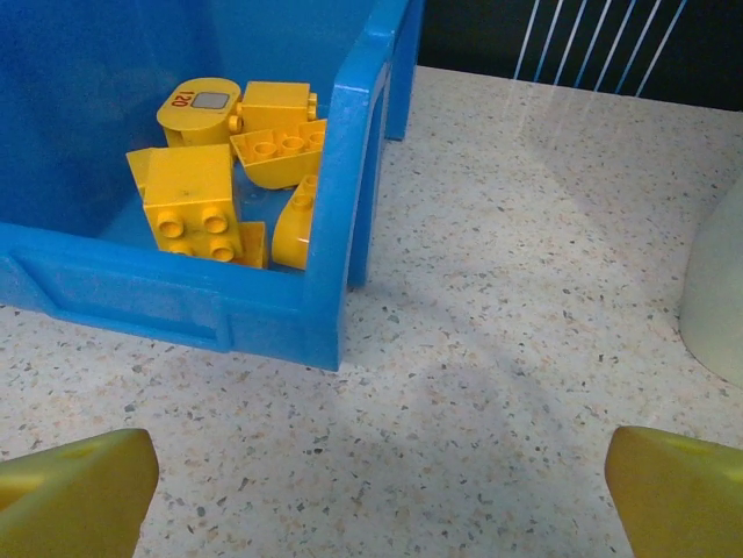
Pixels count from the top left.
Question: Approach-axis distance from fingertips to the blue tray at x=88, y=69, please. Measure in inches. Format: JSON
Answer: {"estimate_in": 6.8}

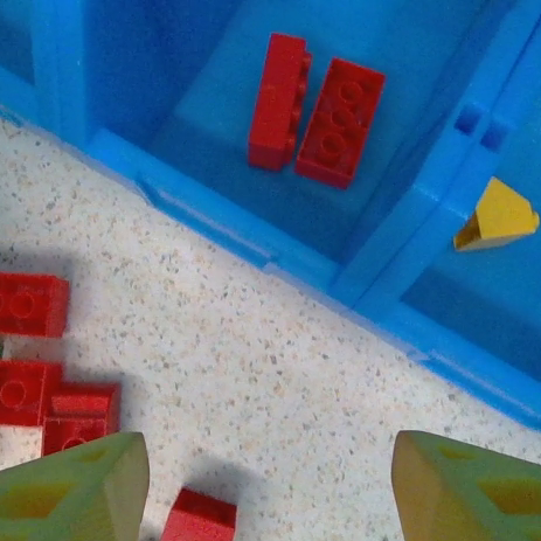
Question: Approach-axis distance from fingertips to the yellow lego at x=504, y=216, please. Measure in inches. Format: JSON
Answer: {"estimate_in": 6.1}

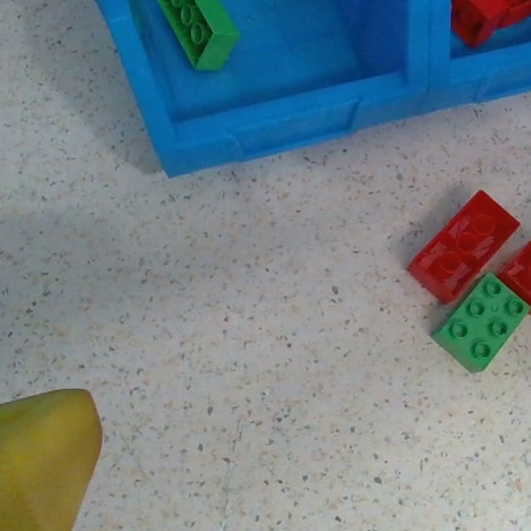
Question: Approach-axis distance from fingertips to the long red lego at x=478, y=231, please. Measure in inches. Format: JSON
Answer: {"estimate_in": 7.9}

